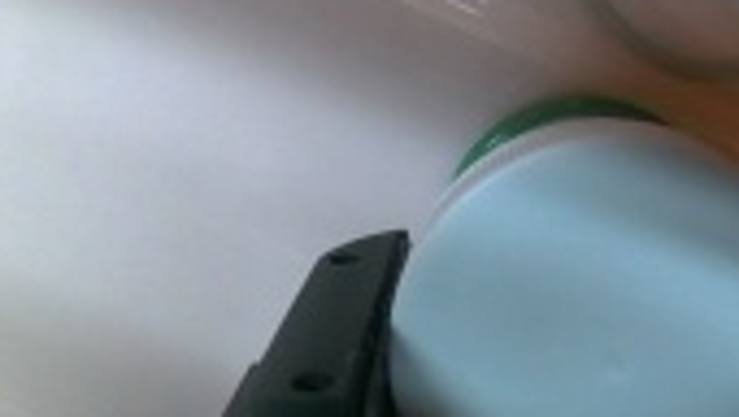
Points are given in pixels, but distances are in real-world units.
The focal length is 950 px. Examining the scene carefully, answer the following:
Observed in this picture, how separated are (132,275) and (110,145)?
19 millimetres

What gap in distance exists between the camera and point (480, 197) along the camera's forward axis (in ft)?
0.27

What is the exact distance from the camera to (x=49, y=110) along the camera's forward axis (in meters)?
0.14

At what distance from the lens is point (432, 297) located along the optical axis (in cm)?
8.3

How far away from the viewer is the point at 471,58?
0.436ft

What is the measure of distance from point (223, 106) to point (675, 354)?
0.266 ft

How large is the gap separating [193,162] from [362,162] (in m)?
0.03

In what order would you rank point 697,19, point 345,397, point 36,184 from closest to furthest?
point 345,397 → point 697,19 → point 36,184

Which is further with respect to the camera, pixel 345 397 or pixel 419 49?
pixel 419 49

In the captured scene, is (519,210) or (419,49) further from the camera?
(419,49)

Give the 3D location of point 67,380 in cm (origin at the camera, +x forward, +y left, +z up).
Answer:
(15.1, 4.5, -2.6)

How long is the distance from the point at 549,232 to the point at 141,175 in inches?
3.15

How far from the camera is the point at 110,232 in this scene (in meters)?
0.15

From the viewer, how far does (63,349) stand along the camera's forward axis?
0.493 ft

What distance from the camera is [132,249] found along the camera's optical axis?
0.479 feet

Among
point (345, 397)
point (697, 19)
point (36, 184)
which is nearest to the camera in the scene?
point (345, 397)

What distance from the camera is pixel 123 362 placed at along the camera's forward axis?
14.9 cm

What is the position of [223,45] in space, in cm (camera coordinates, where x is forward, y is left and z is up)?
(13.9, 2.0, 2.3)

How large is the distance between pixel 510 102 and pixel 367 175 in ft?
0.08

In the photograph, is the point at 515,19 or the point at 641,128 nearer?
the point at 641,128

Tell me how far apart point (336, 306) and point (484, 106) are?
0.05 meters

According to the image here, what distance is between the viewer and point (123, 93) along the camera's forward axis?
0.14 m

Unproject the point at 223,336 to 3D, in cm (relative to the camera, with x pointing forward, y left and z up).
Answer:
(14.6, 2.1, -1.9)
